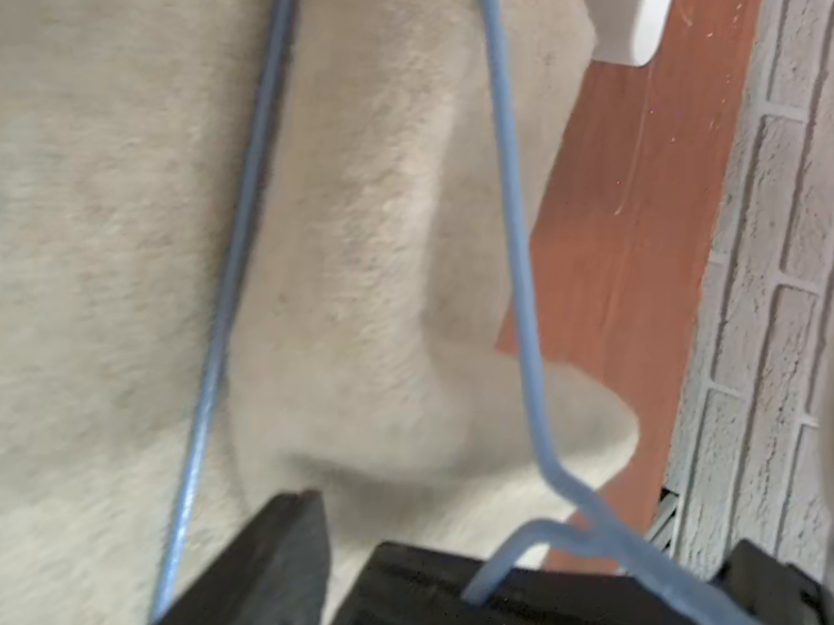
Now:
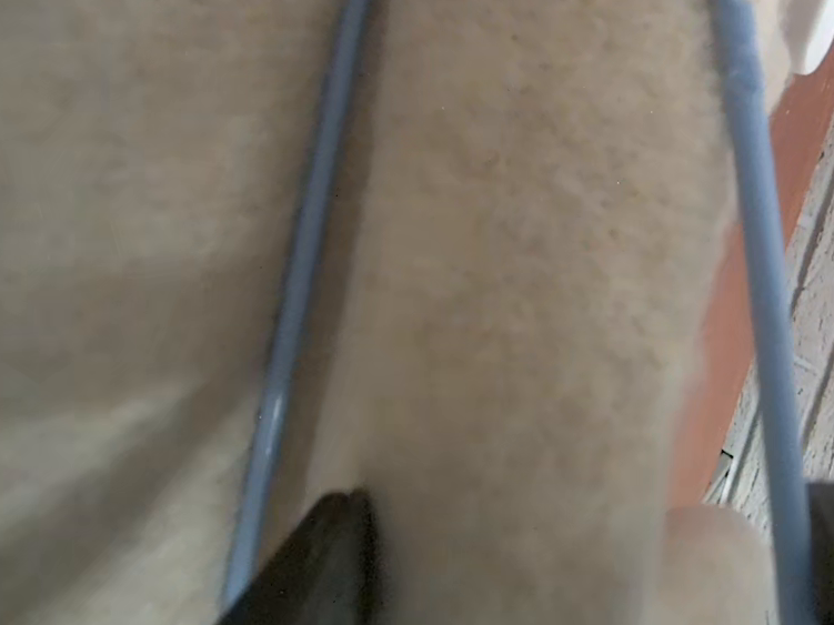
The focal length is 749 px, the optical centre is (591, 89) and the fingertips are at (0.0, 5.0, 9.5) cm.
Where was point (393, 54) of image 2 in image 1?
out of view
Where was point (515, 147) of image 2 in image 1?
out of view
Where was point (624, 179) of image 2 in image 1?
[417, 5]
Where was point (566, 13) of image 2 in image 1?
out of view
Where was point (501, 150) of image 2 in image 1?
out of view
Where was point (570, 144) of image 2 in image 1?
out of view
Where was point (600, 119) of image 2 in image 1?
out of view
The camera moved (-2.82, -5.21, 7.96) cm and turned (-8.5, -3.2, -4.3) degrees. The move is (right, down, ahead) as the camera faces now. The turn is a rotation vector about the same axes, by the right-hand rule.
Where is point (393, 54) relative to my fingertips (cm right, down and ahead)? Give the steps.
In image 1: out of view, so can't triangulate
Depth ≈ 9.4 cm
Right of the camera = (x − centre x) × depth ÷ focal length = (393 − 591) × 9.4 ÷ 749 = -2.5 cm
Down from the camera = (y − centre y) × depth ÷ focal length = (54 − 89) × 9.4 ÷ 749 = -0.4 cm
Offset = (right, down, depth) − fingertips = (-2.5, -0.4, 9.4) − (0.0, 5.0, 9.5) = (-2.5, -5.4, -0.1) cm
Is that point where the fingertips would close? no
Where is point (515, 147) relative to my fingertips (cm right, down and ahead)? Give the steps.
In image 1: out of view, so can't triangulate
Depth ≈ 8.5 cm
Right of the camera = (x − centre x) × depth ÷ focal length = (515 − 591) × 8.5 ÷ 749 = -0.9 cm
Down from the camera = (y − centre y) × depth ÷ focal length = (147 − 89) × 8.5 ÷ 749 = 0.7 cm
Offset = (right, down, depth) − fingertips = (-0.9, 0.7, 8.5) − (0.0, 5.0, 9.5) = (-0.9, -4.3, -1.0) cm
Is that point where the fingertips would close? no
